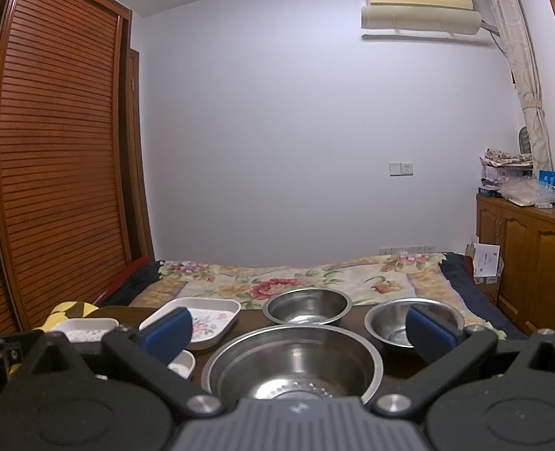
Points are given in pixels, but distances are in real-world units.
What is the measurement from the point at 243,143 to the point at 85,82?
1307mm

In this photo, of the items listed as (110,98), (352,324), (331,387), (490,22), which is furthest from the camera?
(490,22)

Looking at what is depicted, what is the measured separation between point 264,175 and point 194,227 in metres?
0.680

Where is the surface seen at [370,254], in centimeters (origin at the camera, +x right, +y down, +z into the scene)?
(65.9, 20.9, 223.6)

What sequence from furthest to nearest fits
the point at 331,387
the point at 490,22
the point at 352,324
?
the point at 490,22 → the point at 352,324 → the point at 331,387

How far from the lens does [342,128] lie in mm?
2120

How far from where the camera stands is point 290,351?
34.8cm

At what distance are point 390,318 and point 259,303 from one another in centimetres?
81.9

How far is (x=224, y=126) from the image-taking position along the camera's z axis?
89.15 inches

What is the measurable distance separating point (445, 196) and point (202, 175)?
1774 mm

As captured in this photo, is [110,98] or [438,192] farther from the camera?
[438,192]

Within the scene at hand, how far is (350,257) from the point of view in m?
2.266

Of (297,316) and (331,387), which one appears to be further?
(297,316)

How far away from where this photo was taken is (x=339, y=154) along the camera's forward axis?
2156 millimetres

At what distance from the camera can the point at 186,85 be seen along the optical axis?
2.263 m

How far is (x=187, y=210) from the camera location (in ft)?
7.981

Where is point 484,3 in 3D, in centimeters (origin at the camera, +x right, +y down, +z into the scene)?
(156.6, -177.6, 168.2)

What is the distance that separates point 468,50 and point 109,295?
2.690 meters

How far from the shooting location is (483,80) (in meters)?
1.841

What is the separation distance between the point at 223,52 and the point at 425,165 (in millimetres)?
1693

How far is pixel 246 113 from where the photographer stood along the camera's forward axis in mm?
2220

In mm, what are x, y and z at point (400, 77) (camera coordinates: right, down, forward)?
(843, -1045, 1977)

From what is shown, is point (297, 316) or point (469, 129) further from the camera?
point (469, 129)
